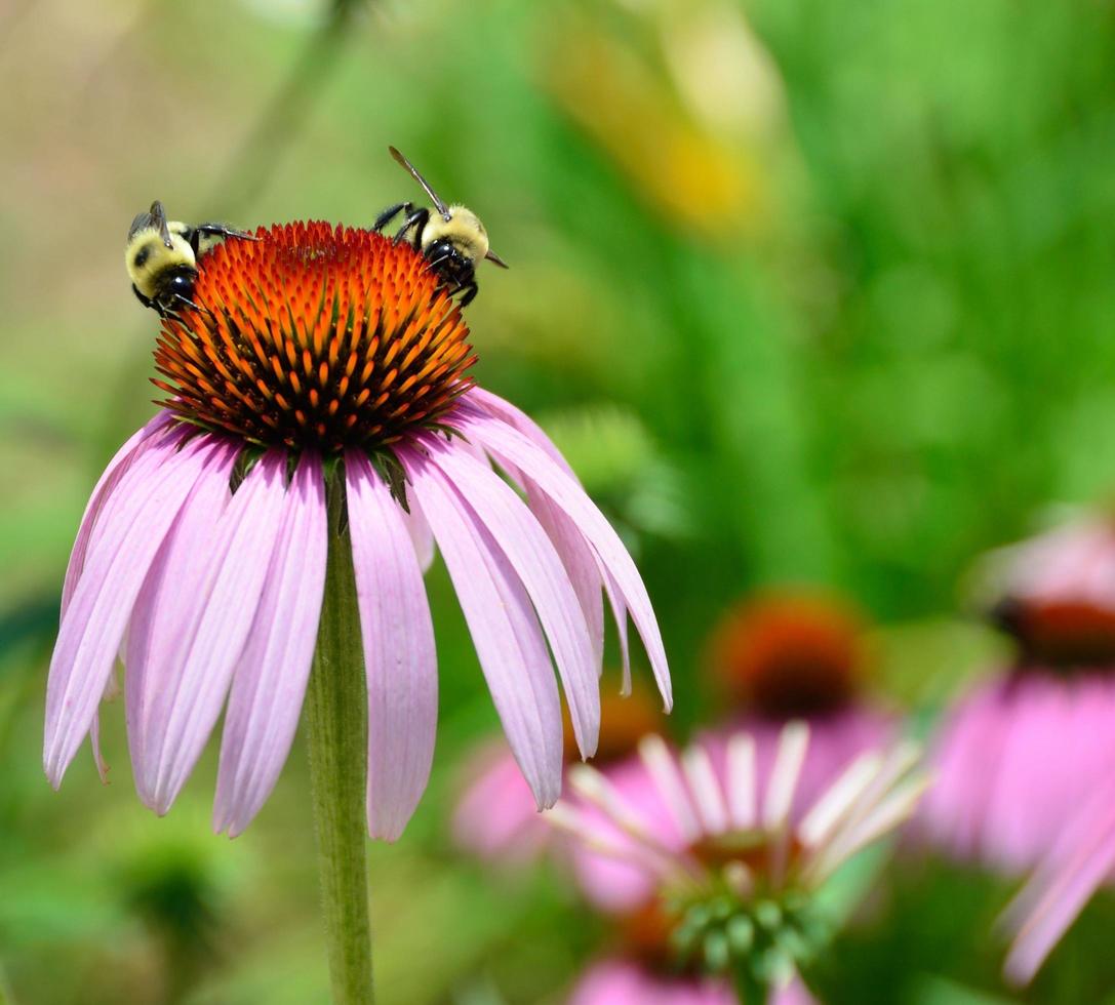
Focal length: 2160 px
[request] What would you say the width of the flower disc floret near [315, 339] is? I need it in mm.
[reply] 33 mm
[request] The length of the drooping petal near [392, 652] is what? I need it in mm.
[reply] Best guess, 35 mm.
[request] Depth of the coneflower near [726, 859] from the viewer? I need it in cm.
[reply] Around 26 cm.
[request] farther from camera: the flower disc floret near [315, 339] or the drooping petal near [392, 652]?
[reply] That would be the flower disc floret.
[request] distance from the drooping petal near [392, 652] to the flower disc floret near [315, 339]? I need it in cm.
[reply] roughly 4 cm
